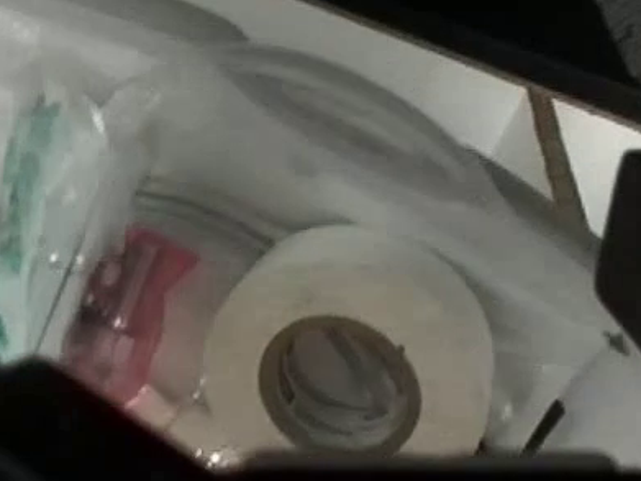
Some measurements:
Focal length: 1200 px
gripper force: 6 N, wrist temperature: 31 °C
Can you tell how far the tape at (389, 309) is from the camera? Tell me briefly.
The tape at (389, 309) sits 21.5 cm from the camera.
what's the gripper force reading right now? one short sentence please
the gripper force is reading 6 N.
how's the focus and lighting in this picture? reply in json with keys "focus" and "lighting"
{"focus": "soft and a bit blurry", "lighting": "dim"}
How distant is the tape at (389, 309) from pixel (635, 43)? Answer in a sentence.
The straight-line distance between pixel (635, 43) and the tape at (389, 309) is 96.6 cm.
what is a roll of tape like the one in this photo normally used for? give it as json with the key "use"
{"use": "sticking or sealing things together"}
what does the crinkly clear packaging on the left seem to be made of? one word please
plastic
Please compute the straight-line distance between pixel (312, 68) and pixel (110, 286). Answer in a sentence.
Measured point to point, pixel (312, 68) and pixel (110, 286) are 5.5 cm apart.
Which object, pixel (635, 43) or pixel (312, 68), has more distance to the camera? Answer in a sentence.
Of the pair pixel (635, 43) and pixel (312, 68), the one farther out is pixel (635, 43).
